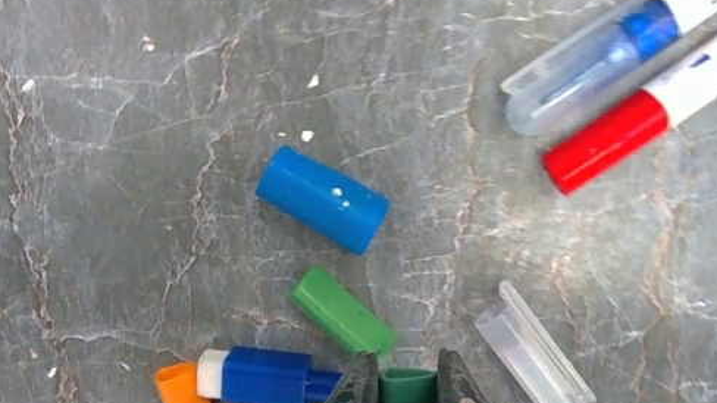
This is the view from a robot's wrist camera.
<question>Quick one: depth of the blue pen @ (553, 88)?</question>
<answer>About 152 mm</answer>
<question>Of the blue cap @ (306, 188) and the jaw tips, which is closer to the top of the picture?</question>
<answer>The blue cap @ (306, 188)</answer>
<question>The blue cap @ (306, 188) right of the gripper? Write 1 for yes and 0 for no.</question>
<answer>0</answer>
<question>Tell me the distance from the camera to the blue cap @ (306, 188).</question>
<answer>About 155 mm</answer>
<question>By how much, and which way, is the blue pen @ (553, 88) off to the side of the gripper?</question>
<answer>Right: 35 mm</answer>
